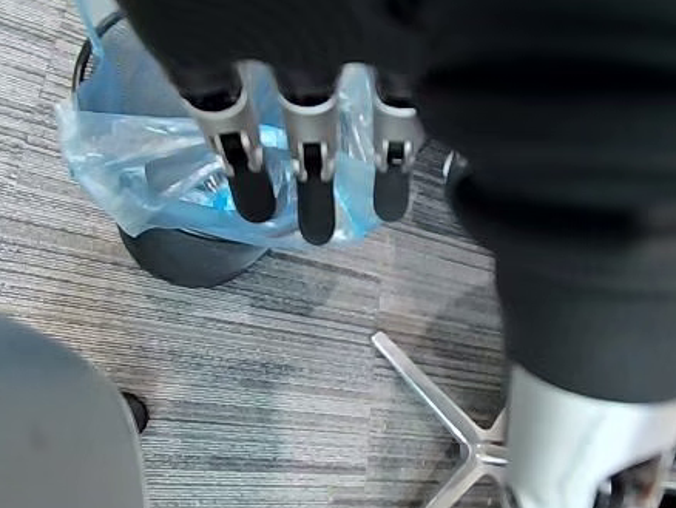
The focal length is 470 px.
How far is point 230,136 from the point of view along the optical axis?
14.8cm

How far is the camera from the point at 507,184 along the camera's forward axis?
1.83 inches

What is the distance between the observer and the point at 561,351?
0.051 metres

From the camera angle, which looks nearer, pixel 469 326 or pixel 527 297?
pixel 527 297

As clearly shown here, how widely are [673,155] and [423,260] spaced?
2.289 feet

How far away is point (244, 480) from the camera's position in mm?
535

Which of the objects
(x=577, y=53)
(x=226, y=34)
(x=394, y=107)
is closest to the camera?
(x=577, y=53)

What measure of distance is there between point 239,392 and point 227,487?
0.109m

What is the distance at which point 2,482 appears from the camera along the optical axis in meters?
0.120

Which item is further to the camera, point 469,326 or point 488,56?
point 469,326

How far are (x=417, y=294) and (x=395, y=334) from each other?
2.98 inches

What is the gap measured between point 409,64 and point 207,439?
55.5 cm

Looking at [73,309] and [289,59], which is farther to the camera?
[73,309]

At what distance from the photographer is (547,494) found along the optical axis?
0.058 meters

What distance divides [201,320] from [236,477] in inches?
7.60

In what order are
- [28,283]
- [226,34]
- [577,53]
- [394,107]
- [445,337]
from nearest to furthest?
[577,53] → [226,34] → [394,107] → [28,283] → [445,337]

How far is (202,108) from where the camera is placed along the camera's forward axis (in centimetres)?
13.7

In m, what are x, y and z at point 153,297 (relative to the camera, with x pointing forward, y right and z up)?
(0.554, -0.215, -0.052)

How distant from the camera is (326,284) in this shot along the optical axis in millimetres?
651

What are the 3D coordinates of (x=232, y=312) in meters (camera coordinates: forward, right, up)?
(0.586, -0.132, -0.075)

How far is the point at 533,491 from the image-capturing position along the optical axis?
6.0 cm

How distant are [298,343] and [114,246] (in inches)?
9.65

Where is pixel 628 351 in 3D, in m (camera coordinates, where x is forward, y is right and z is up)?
(0.047, 0.031, -0.010)
